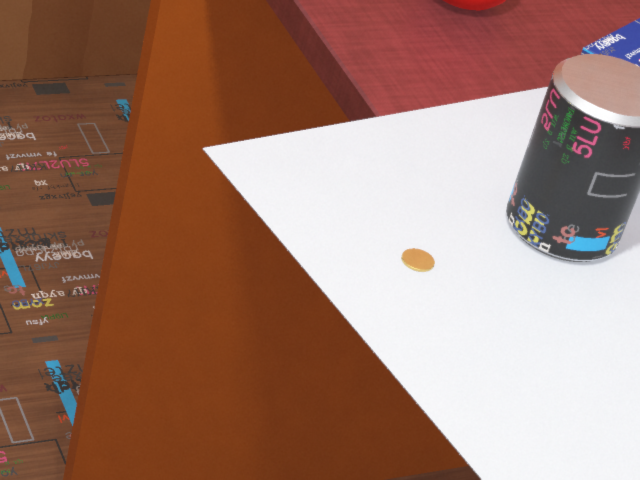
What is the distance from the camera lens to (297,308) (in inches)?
71.13

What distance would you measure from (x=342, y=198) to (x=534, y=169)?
0.119 meters

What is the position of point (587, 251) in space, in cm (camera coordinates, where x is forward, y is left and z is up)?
(109.3, -16.4, -0.7)

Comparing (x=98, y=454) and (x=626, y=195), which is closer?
(x=626, y=195)

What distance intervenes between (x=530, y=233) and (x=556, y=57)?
247 millimetres

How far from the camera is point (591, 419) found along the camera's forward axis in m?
0.987

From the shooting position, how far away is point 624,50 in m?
1.224

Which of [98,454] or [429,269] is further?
[98,454]

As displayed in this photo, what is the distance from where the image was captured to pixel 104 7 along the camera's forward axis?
250.5 cm

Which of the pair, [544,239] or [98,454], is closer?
[544,239]

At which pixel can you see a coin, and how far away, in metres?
(418, 260), 1.065 metres

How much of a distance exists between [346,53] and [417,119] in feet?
0.275

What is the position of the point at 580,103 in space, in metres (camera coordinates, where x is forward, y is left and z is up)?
(1.040, -0.152, 0.080)

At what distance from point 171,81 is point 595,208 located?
1.896ft

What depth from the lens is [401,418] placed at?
78.40 inches

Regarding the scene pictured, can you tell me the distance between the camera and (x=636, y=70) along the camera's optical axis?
108.2 centimetres

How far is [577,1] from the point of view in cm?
137.9

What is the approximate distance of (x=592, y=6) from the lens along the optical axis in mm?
1378
